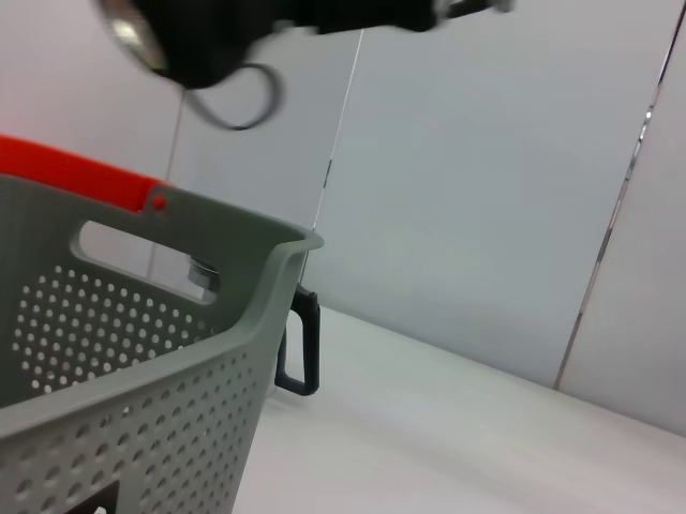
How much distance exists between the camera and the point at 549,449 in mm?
658

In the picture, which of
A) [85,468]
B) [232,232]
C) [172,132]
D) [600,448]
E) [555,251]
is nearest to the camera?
[85,468]

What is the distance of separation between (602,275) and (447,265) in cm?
19.4

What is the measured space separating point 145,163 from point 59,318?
0.603 feet

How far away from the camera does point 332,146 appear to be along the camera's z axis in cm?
91.3

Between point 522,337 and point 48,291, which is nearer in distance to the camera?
point 48,291

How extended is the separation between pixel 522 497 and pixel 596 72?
528 millimetres

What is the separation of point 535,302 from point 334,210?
11.82 inches

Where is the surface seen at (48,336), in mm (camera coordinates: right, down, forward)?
(-187, 50, 429)

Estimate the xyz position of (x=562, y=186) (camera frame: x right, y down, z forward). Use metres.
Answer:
(0.286, -0.094, 0.834)

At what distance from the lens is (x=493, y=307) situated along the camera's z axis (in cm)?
87.7

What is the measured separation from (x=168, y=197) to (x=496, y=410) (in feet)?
1.556

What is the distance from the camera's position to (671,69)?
2.581 ft

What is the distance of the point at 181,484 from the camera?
0.909 feet

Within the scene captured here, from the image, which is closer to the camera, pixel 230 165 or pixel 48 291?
pixel 48 291

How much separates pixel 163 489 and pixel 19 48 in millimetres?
311

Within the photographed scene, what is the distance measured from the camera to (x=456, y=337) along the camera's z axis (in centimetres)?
89.7

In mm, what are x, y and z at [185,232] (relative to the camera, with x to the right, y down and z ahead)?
(-91, -17, 395)

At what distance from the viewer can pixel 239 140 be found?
0.729 metres

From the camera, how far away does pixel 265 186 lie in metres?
0.786

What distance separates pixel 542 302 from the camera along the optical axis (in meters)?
0.856

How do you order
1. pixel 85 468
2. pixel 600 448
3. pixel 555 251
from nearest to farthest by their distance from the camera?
1. pixel 85 468
2. pixel 600 448
3. pixel 555 251
